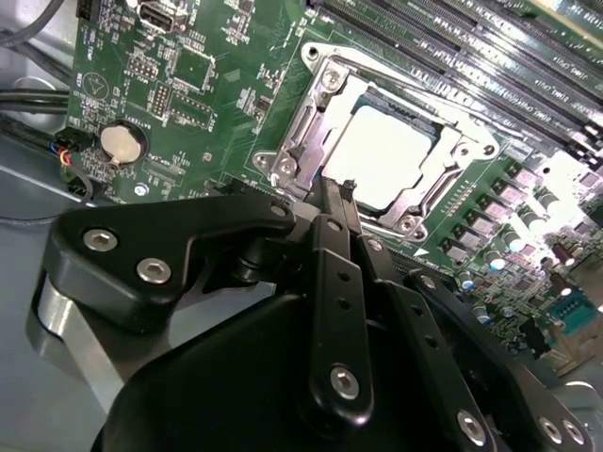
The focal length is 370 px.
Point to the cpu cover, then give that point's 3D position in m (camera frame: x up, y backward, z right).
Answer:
(311,123), at (0.046, -0.170, 0.005)

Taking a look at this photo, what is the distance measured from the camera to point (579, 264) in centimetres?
20.7

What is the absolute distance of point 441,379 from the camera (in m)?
0.073

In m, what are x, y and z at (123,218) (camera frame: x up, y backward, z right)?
(0.001, -0.079, -0.037)

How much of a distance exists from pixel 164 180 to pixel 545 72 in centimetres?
18.6

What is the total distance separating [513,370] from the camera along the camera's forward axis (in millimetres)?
91

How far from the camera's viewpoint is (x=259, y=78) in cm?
16.7

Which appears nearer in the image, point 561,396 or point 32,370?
point 32,370

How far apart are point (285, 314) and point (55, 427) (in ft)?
0.323

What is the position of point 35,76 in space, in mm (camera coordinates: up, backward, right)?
(76, -190, -136)

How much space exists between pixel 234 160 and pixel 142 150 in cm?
4.6

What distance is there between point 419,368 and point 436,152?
0.122 m

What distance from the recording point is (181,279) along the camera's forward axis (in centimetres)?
7.2

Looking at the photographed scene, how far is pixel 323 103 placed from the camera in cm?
16.6

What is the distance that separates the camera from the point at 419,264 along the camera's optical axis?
216mm

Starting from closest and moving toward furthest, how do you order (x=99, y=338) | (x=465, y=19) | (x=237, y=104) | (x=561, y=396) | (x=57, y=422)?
1. (x=99, y=338)
2. (x=57, y=422)
3. (x=465, y=19)
4. (x=237, y=104)
5. (x=561, y=396)

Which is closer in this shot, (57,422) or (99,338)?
(99,338)

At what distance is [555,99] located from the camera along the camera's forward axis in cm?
16.0
